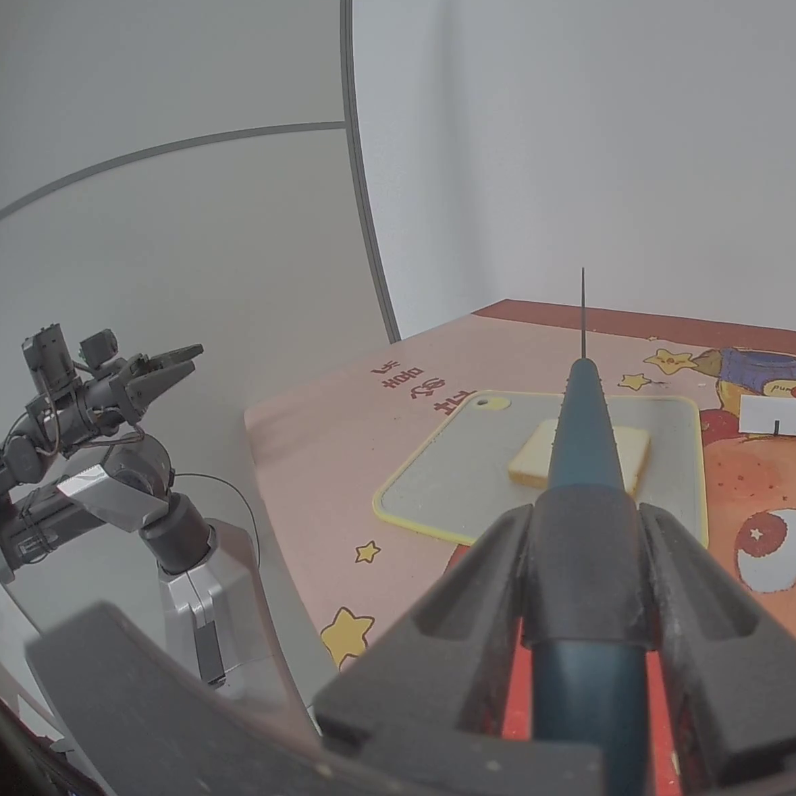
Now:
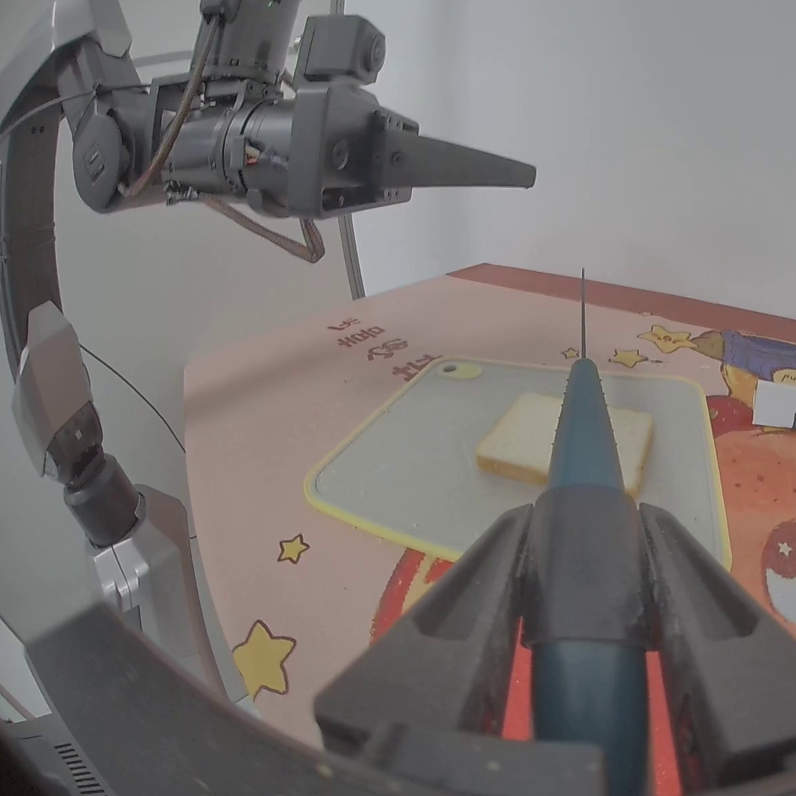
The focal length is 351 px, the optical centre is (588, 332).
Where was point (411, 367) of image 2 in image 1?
[450, 403]
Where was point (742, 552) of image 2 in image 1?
[717, 537]
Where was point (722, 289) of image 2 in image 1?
[722, 308]
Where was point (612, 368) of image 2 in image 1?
[619, 392]
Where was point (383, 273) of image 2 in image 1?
[415, 316]
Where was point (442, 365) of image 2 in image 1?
[476, 399]
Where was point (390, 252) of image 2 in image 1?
[424, 294]
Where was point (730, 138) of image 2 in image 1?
[715, 169]
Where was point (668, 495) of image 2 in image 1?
[661, 496]
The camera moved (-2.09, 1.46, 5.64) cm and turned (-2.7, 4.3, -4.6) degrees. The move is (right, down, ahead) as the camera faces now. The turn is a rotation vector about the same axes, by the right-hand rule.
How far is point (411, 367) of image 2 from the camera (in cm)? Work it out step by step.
In image 1: (450, 403)
Lens distortion: too large to triangulate
Estimated depth ≈ 33.2 cm
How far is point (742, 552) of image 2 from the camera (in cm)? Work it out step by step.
In image 1: (717, 537)
Lens distortion: too large to triangulate
Estimated depth ≈ 15.4 cm
